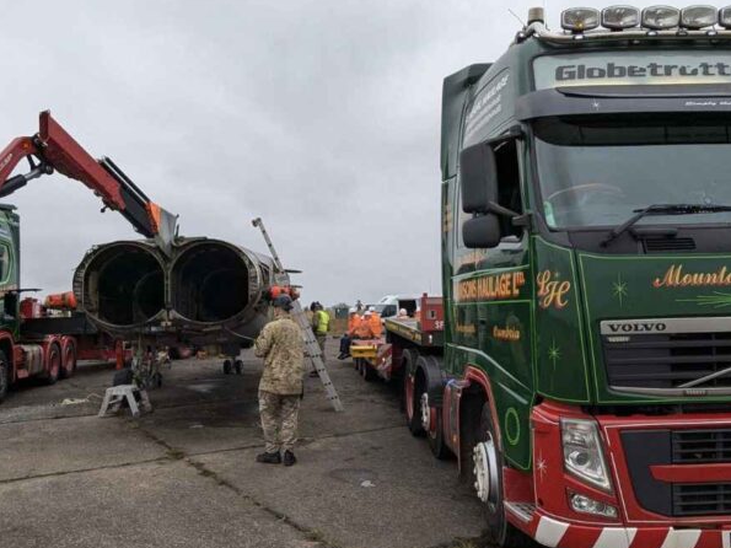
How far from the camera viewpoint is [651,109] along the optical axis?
380 centimetres

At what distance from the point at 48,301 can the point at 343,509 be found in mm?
6261

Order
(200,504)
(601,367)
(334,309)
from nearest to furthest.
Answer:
(601,367) → (200,504) → (334,309)

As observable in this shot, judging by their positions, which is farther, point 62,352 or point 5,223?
point 62,352

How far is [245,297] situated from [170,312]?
178 centimetres

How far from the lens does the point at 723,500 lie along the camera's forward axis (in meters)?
3.37

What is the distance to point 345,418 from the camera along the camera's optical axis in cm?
951

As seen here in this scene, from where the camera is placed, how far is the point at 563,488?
3396mm

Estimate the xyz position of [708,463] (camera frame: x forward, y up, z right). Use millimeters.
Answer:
(3348, -915, 1651)

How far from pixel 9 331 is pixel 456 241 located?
958 centimetres

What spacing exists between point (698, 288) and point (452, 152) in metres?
2.87

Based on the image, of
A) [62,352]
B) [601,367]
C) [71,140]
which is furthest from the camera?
[62,352]

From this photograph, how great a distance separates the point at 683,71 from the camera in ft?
13.6

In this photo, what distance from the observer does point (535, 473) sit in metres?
3.58

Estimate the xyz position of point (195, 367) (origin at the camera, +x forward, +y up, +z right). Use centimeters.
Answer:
(1706, -234, -423)

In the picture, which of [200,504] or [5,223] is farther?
[5,223]

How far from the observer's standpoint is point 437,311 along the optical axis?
23.6 ft

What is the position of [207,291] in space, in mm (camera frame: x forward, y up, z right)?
(10884, -285, -2524)

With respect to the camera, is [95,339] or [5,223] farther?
[95,339]

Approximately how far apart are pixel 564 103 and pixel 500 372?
1.64 m

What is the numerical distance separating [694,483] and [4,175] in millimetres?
11634

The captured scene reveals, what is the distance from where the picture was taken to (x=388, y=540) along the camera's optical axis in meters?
4.72

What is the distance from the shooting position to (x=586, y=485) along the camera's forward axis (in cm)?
335
